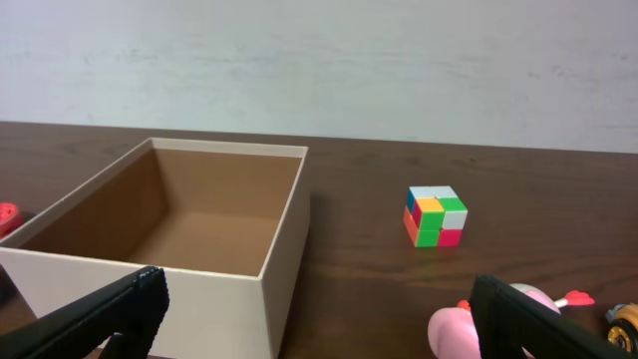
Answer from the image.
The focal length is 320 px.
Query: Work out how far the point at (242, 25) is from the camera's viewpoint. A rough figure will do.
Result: The point at (242, 25) sits about 0.53 m away.
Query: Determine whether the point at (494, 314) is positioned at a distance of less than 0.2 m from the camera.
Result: yep
